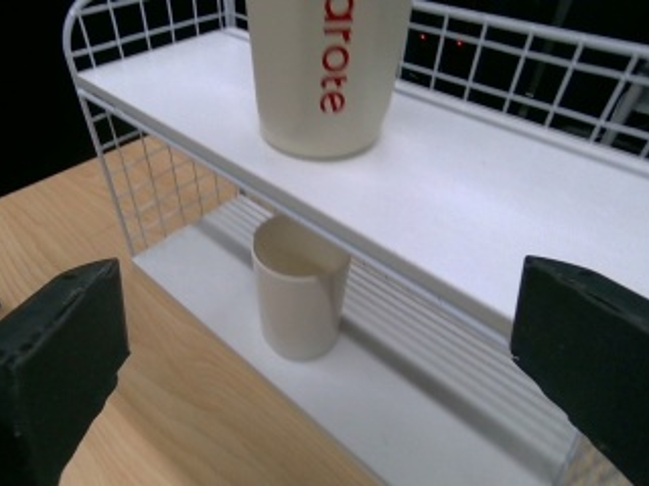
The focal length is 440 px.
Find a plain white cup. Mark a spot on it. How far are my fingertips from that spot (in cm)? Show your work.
Where the fingertips would meet: pixel (314, 268), depth ≈ 11.2 cm
Plain white cup: pixel (303, 264), depth ≈ 31.8 cm
Forward = object depth − fingertip depth = 31.8 − 11.2 = 20.6 cm
Right of the fingertips ≈ 0.8 cm
Down from the fingertips ≈ 0.9 cm
Total distance = √(forward² + right² + down²) = √(20.6² + 0.8² + 0.9²) = 20.6 cm
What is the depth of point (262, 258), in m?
0.31
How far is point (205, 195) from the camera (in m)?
0.53
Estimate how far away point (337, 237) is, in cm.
20.3
